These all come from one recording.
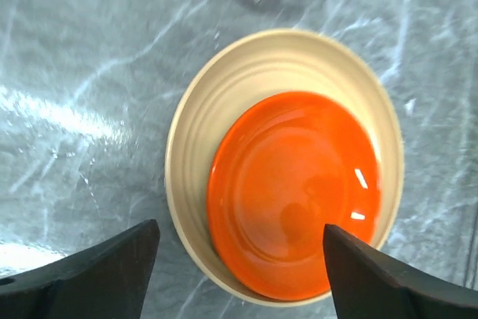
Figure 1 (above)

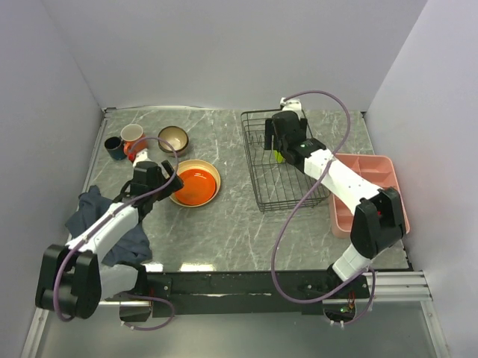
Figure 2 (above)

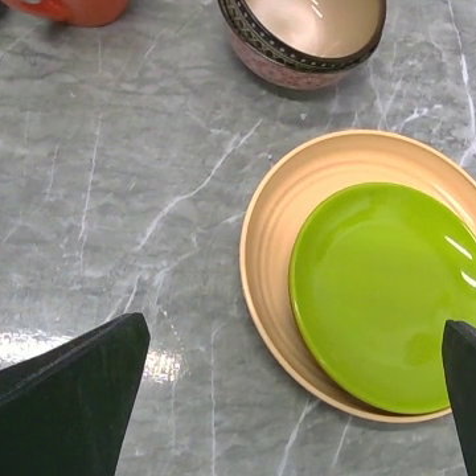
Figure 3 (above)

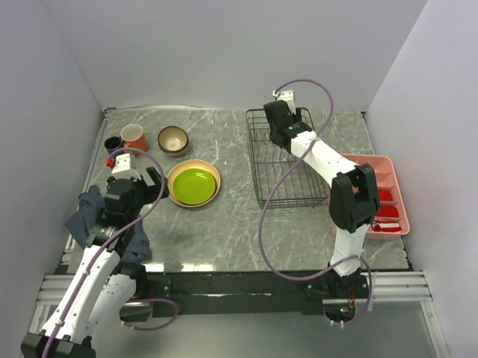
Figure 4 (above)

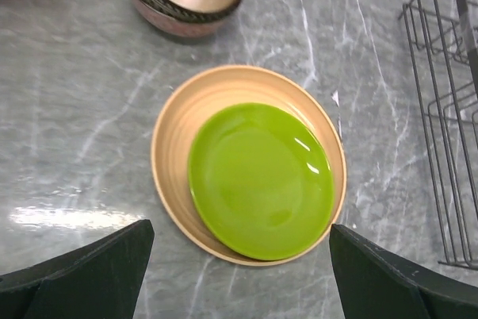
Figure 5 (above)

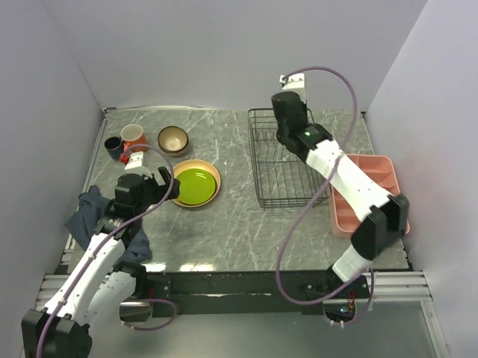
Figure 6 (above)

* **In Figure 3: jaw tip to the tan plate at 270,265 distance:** 183 mm
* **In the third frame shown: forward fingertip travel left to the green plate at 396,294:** 124 mm
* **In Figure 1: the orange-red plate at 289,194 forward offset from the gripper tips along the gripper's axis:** 67 mm
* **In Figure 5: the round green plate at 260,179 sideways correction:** 12 mm to the right
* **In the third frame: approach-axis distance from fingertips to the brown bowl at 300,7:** 307 mm
